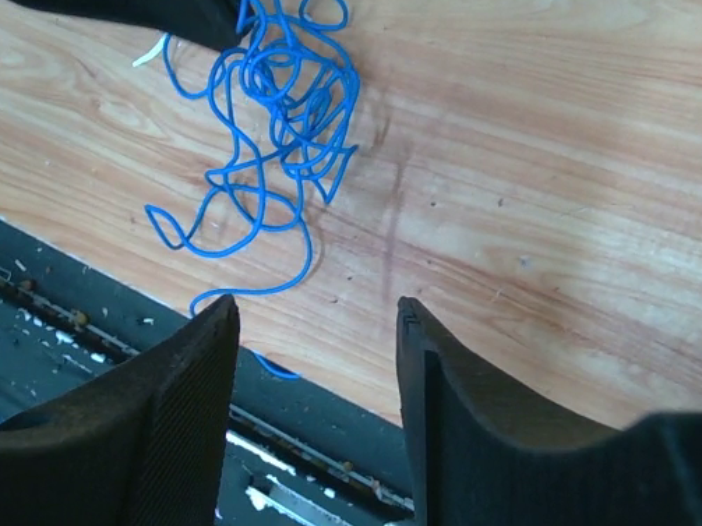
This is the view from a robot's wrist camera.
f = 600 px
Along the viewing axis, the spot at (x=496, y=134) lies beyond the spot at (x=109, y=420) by 14 cm.
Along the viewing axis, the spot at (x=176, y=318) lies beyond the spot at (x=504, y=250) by 6 cm.
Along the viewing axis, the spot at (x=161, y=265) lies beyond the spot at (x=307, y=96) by 4 cm.
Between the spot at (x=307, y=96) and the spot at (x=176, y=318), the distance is 12 cm.
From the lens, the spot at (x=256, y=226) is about 24 cm away.
